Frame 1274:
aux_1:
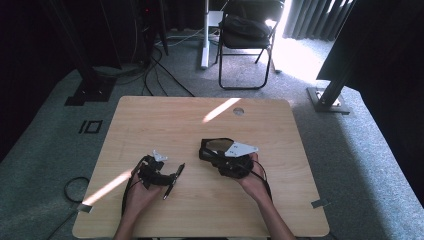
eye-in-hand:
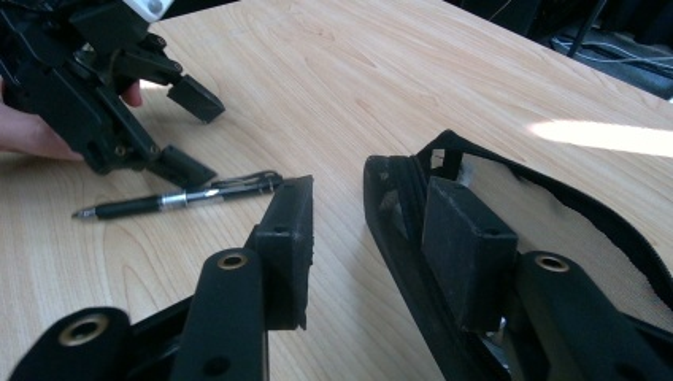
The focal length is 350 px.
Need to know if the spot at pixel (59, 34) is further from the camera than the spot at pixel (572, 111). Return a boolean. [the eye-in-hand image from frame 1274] False
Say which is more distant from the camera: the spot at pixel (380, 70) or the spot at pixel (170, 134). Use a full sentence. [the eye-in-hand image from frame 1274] Measured from the camera, the farther of the spot at pixel (380, 70) and the spot at pixel (170, 134) is the spot at pixel (380, 70).
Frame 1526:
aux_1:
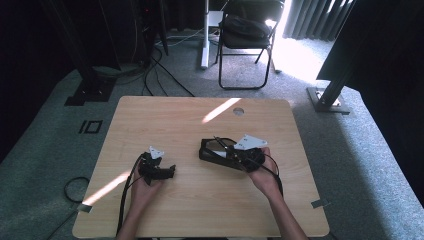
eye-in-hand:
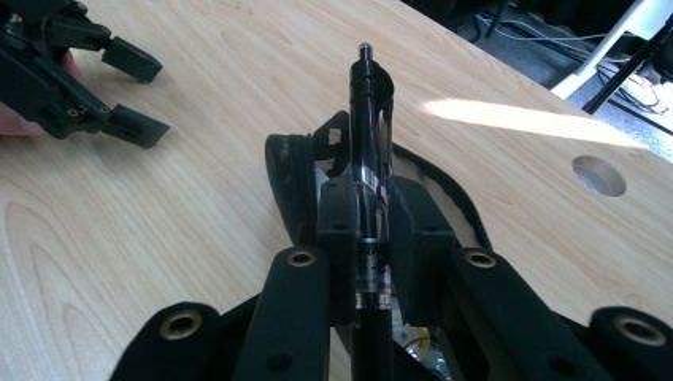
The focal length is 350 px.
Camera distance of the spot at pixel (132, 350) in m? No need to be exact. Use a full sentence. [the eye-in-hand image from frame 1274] By my estimate, the spot at pixel (132, 350) is 0.06 m from the camera.
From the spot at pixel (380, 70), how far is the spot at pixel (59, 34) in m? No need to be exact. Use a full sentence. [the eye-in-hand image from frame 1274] Measured in 3D, the distance from the spot at pixel (380, 70) to the spot at pixel (59, 34) is 0.27 m.
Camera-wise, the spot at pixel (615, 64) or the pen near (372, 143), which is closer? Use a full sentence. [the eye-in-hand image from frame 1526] In the comparison between the spot at pixel (615, 64) and the pen near (372, 143), the closer to the camera is the pen near (372, 143).
